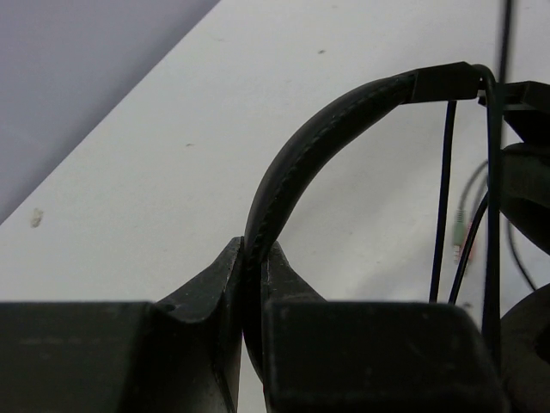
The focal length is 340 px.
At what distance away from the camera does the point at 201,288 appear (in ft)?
0.30

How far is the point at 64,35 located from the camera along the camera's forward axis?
42.9 centimetres

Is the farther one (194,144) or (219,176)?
(194,144)

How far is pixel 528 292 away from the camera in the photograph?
270 millimetres

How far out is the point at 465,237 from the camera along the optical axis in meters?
0.30

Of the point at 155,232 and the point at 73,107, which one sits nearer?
the point at 155,232

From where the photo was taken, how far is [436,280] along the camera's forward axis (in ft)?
0.97

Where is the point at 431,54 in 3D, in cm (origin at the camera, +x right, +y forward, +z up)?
(18.1, 37.0, 17.2)

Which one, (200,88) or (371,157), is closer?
(371,157)

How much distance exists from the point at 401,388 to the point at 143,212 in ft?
1.44

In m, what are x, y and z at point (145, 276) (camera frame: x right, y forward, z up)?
(-0.146, 0.400, -0.079)

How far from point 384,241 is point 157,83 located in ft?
1.32

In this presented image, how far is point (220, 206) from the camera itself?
0.40 meters

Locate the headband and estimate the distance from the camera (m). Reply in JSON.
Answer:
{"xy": [296, 164], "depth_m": 0.113}

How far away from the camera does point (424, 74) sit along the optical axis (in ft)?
0.36

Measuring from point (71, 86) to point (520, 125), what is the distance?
529 millimetres

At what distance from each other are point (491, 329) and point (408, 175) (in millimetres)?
228

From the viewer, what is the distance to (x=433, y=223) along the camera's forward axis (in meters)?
0.31
